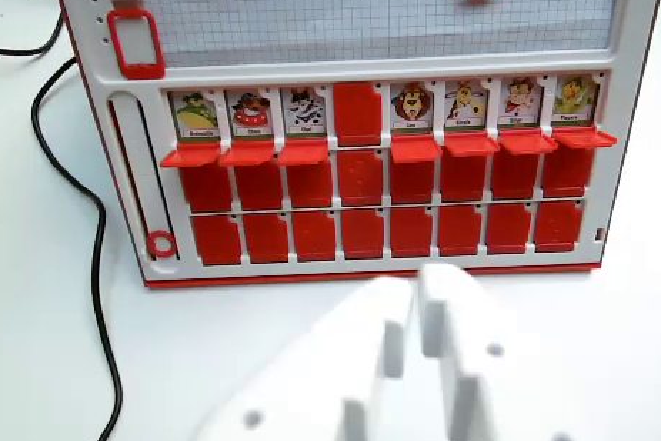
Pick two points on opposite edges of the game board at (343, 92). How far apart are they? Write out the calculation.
Actual size ≈ 29.9 cm
Opposite edges: (89, 92), (637, 92)
Size in pixels = 637 − 89 = 548 px
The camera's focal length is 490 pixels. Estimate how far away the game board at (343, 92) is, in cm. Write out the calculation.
Distance from the camera = focal length × actual size / size in pixels = 490 × 29.9 / 548 = 26.7 cm
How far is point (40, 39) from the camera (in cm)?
40.0
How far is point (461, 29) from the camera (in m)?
0.260
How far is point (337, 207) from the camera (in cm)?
30.7
